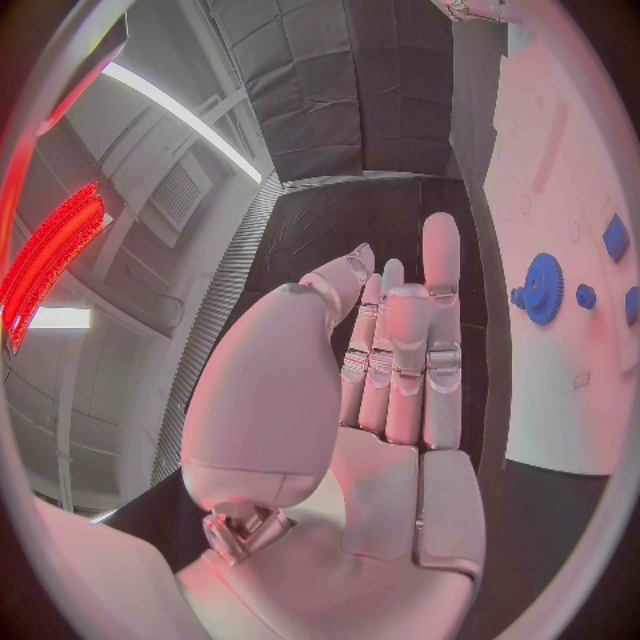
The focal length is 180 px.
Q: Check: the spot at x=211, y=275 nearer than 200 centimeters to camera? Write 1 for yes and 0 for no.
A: 1
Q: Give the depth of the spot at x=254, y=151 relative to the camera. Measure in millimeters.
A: 2127 millimeters.
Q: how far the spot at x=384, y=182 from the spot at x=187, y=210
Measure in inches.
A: 71.5 inches.
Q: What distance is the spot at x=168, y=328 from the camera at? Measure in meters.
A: 1.302 meters.
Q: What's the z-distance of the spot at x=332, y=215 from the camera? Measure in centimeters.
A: 106.3 centimeters.
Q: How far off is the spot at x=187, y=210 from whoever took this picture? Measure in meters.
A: 1.385 meters.
